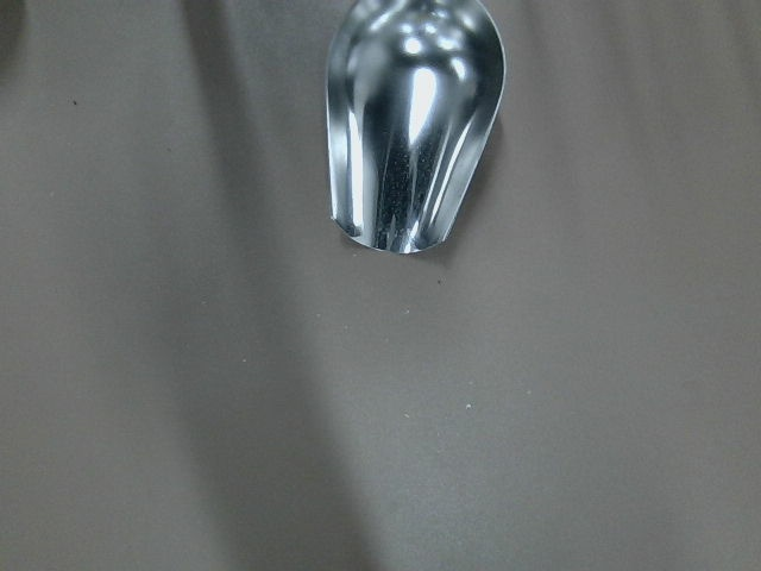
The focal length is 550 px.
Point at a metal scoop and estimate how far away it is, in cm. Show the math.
Position in the image: (416, 66)
Edge pixels: (328, 126), (491, 126)
Size in the image = 491 - 328 = 163 px
Actual size ≈ 9.2 cm
Distance = focal length · actual size / size in the image = 550 · 9.2 / 163 = 31.0 cm
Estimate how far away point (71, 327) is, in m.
0.344
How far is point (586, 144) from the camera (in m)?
0.336
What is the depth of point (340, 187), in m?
0.324
